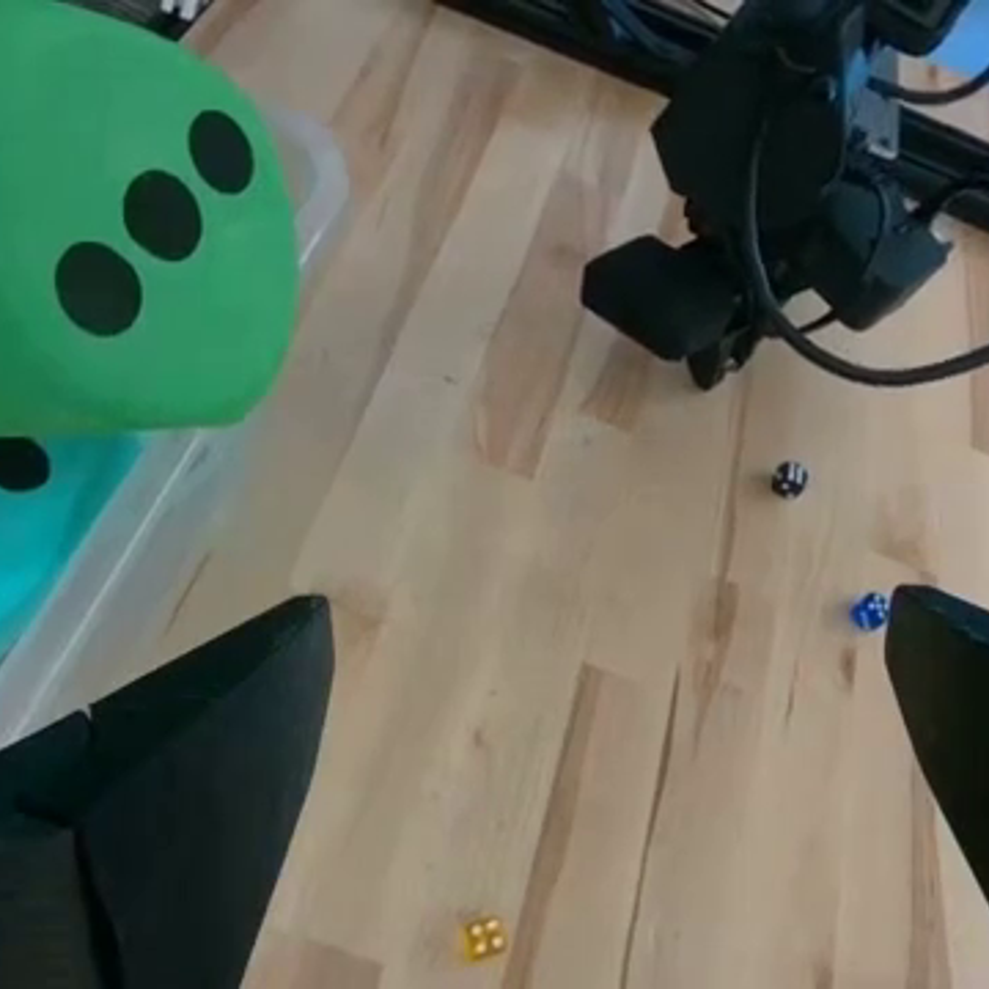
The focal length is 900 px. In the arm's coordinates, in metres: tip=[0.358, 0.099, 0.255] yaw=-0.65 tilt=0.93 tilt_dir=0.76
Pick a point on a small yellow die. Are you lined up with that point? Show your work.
Small yellow die: pixel (484, 938)
Where the gripper would land if it went straight down: (424, 911)
Error right in the image ~ 0.022 m
Error up in the image ~ -0.008 m
Image right, in the arm's axes = (cos(yaw), sin(yaw)) = (cos(-0.65), sin(-0.65)) = (0.796, -0.605)
Image up, in the arm's axes = (-sin(yaw), cos(yaw)) = (0.605, 0.796)
Move = error right * image right + error up * image up = 0.022 * (0.796, -0.605) + (-0.008) * (0.605, 0.796) = (0.013, -0.020) m
New position = tip + move = (0.358, 0.099) + (0.013, -0.020) = (0.371, 0.079) m
Distance to move = sqrt(0.013**2 + (-0.020)**2) = 0.024 m
Lined up (within 0.02 m)? 0.024 >= 0.02, so no
